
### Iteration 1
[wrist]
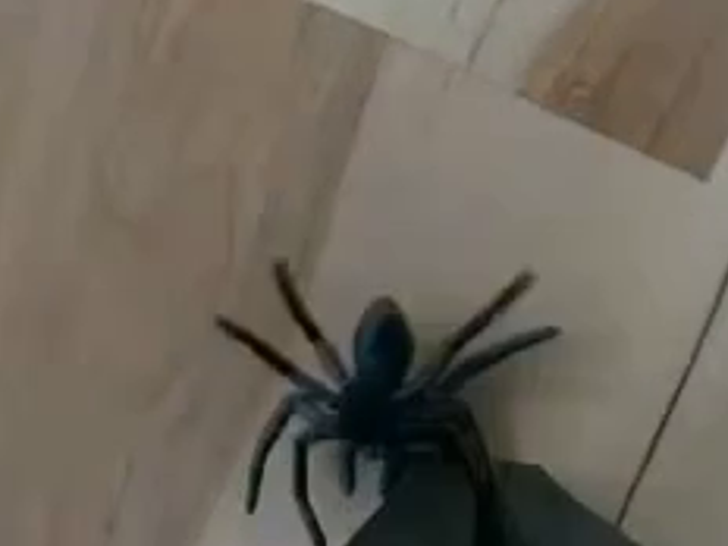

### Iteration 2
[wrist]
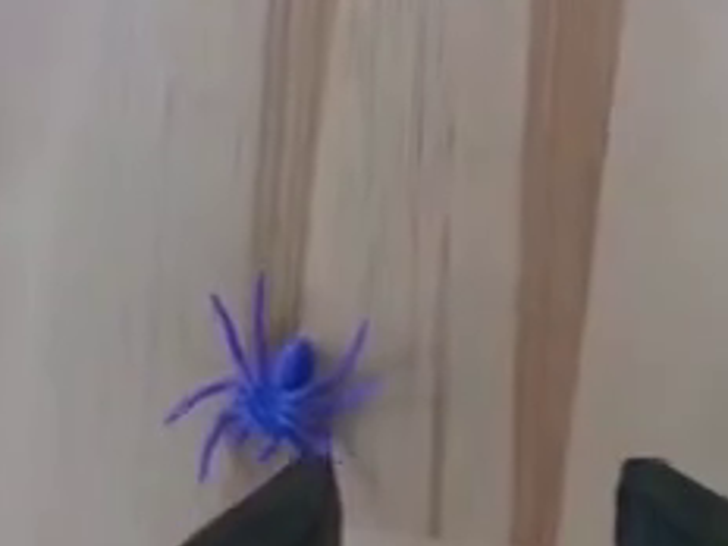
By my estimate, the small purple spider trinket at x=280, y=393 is 6 inches from the camera.
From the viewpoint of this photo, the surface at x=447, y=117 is 6 inches away.
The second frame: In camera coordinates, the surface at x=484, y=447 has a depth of 6 inches.
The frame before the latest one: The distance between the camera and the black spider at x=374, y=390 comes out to 4 inches.
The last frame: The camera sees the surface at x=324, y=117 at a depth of 6 inches.
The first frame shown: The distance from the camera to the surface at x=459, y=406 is 4 inches.
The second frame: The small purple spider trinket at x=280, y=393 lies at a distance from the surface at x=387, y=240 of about 1 inch.
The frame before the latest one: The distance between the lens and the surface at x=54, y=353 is 4 inches.
